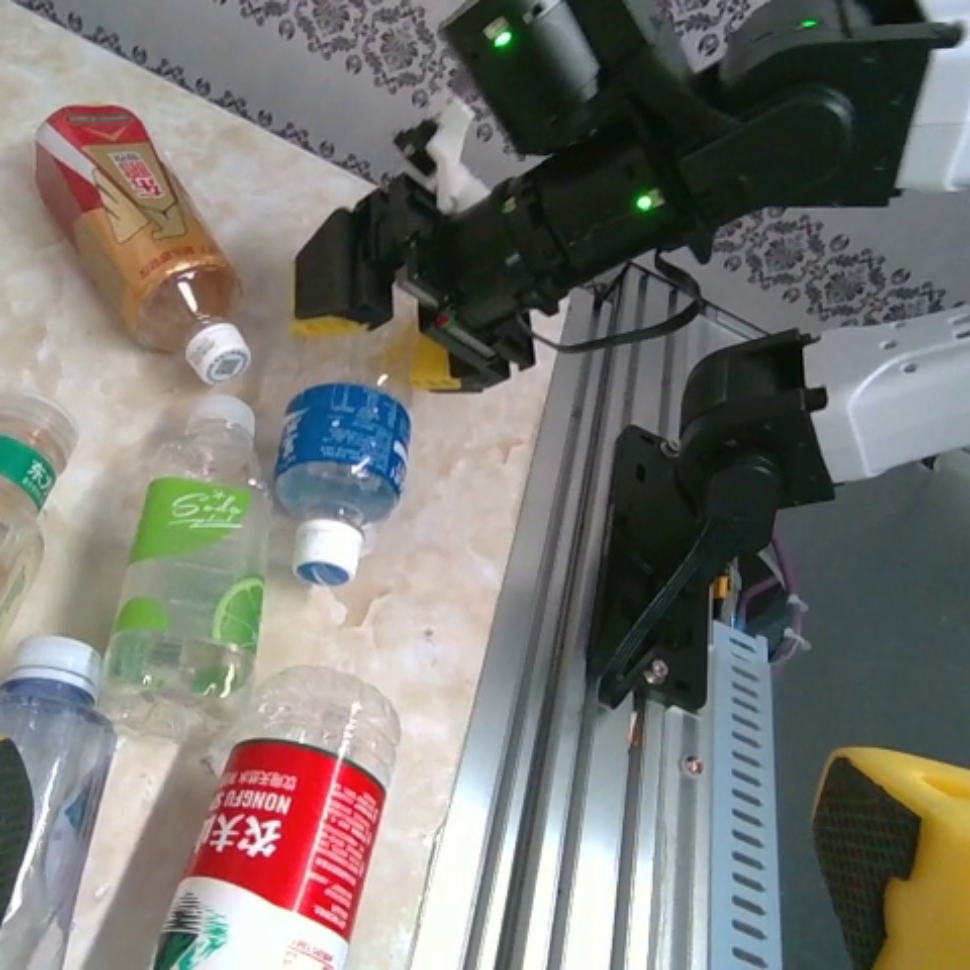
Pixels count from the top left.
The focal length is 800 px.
Q: Does a leftward nudge carry the lime-labelled bottle at (182, 645) toward the centre or away from the centre of the image?
A: away from the centre
Q: Splitting the image with a vertical line between the lime-labelled bottle at (182, 645) and the blue-labelled bottle at (344, 439), is the blue-labelled bottle at (344, 439) in the right or left part?
A: right
Q: Panning which way, left or right, would be a mistake if you want the red-labelled bottle at (269, 894) centred in the shot?
A: right
Q: A laser rangefinder at the camera fires one pulse that strikes both the blue-labelled bottle at (344, 439) and the red-labelled bottle at (269, 894). Does the reflection off the blue-labelled bottle at (344, 439) come back earlier?
A: no
Q: Which of the blue-labelled bottle at (344, 439) or the lime-labelled bottle at (182, 645) would a wiper moving downward from the image's top border reach sooner?
A: the blue-labelled bottle
